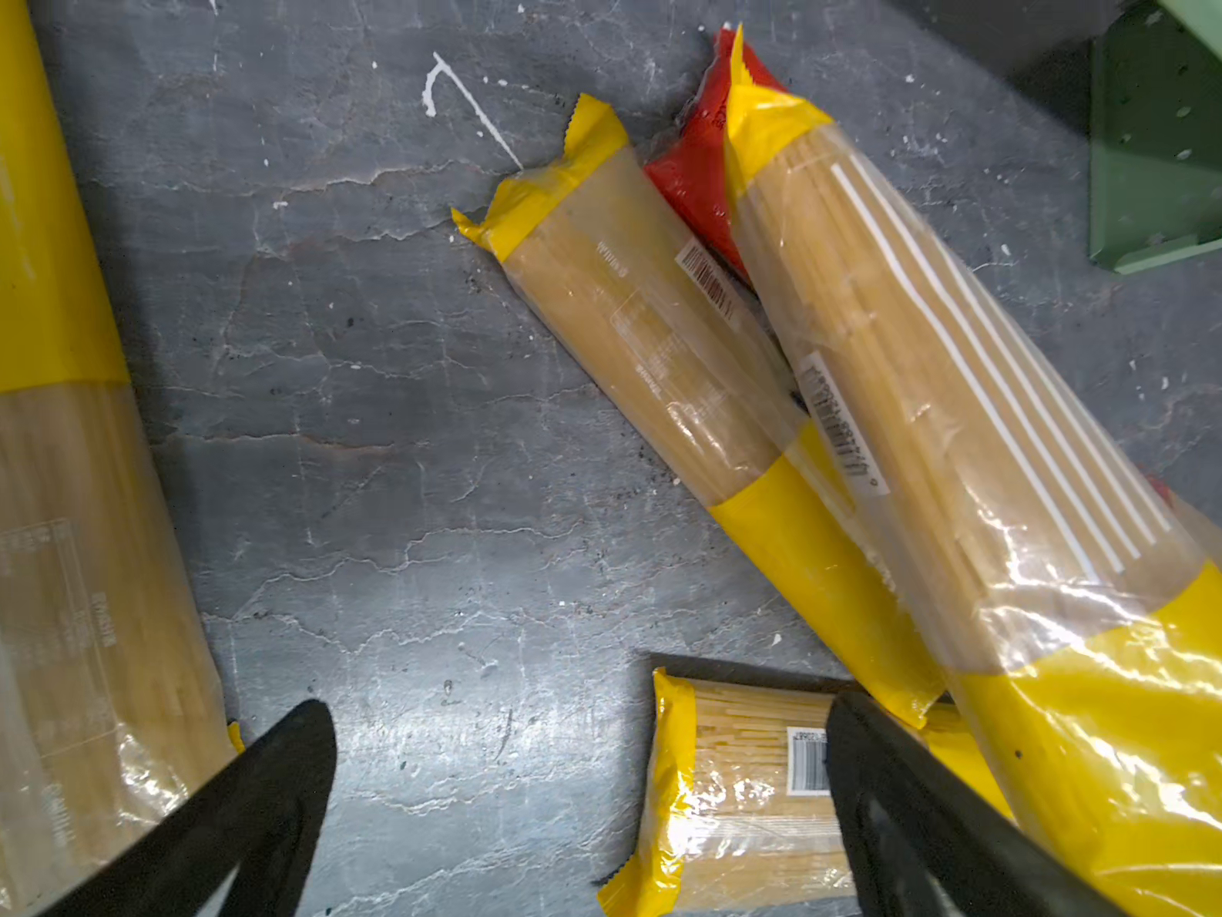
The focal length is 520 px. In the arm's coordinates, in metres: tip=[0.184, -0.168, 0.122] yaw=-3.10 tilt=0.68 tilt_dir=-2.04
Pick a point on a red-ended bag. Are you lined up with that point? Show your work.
Red-ended bag: at (684, 171)
Going straight down, the gripper lands at: (467, 615)
Gap right in the picture ≈ 0.083 m
Gap up in the picture ≈ 0.173 m
Picture right, in the arm's axes = (cos(yaw), sin(yaw)) = (cos(-3.10), sin(-3.10)) = (-0.999, -0.042)
Picture up, in the arm's axes = (-sin(yaw), cos(yaw)) = (0.042, -0.999)
Move = gap right * picture right + gap up * picture up = 0.083 * (-0.999, -0.042) + 0.173 * (0.042, -0.999) = (-0.076, -0.176) m
New position = tip + move = (0.184, -0.168) + (-0.076, -0.176) = (0.108, -0.344) m
Distance to move = sqrt((-0.076)^2 + (-0.176)^2) = 0.192 m
Lined up (within 0.02 m)? 0.192 >= 0.02, so no
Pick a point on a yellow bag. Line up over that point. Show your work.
Yellow bag: at (1136, 704)
Going straight down, the gripper lands at: (467, 615)
Gap right in the picture ≈ 0.145 m
Gap up in the picture ≈ -0.009 m
Picture right, in the arm's axes = (cos(yaw), sin(yaw)) = (cos(-3.10), sin(-3.10)) = (-0.999, -0.042)
Picture up, in the arm's axes = (-sin(yaw), cos(yaw)) = (0.042, -0.999)
Move = gap right * picture right + gap up * picture up = 0.145 * (-0.999, -0.042) + (-0.009) * (0.042, -0.999) = (-0.145, 0.003) m
New position = tip + move = (0.184, -0.168) + (-0.145, 0.003) = (0.039, -0.165) m
Distance to move = sqrt((-0.145)^2 + 0.003^2) = 0.145 m
Lined up already (within 0.02 m)? 0.145 >= 0.02, so no
